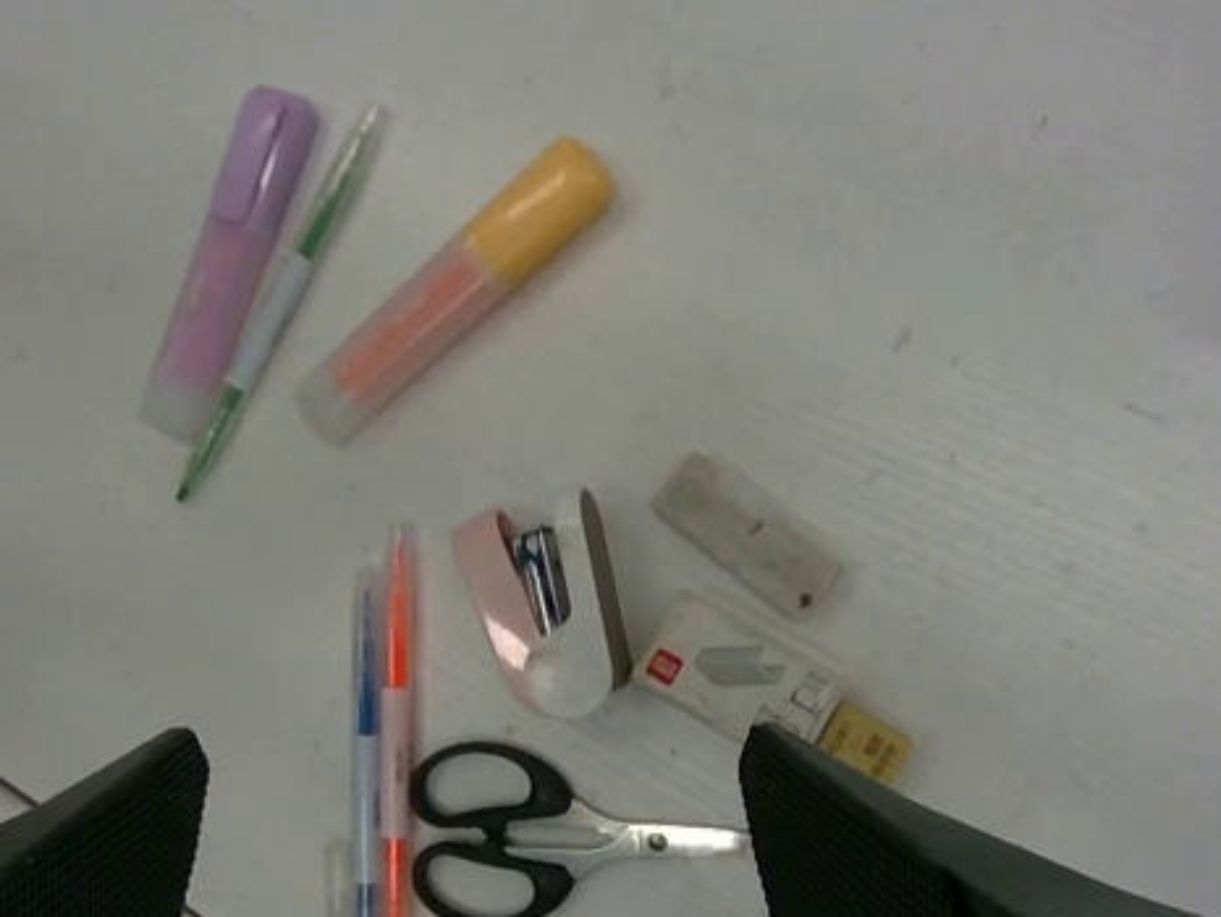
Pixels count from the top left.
- Should a gripper that must stay clear of the eraser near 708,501 avoid moving left from the green pen near 341,182, as seen by the camera?
A) no
B) yes
- A) no
- Cutting away the image from the top down, is the scissors gone before the eraser?
A) no
B) yes
- A) no
- If the wrist rolled 180 degrees so the camera is upside down, would the eraser show up to the left or right of the blue pen near 365,606?
A) left
B) right
- A) left
